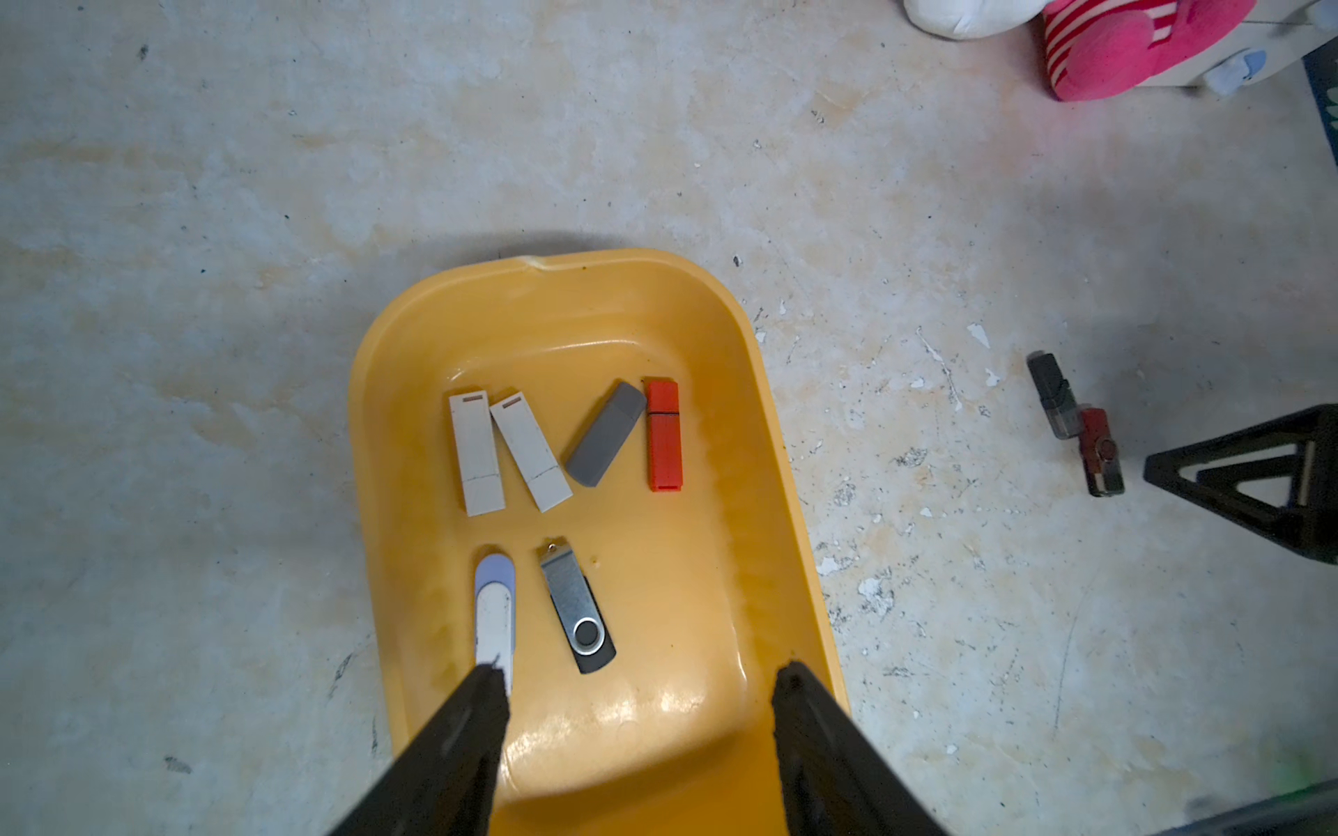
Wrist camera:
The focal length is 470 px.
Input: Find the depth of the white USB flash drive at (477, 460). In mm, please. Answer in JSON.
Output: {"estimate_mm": 226}
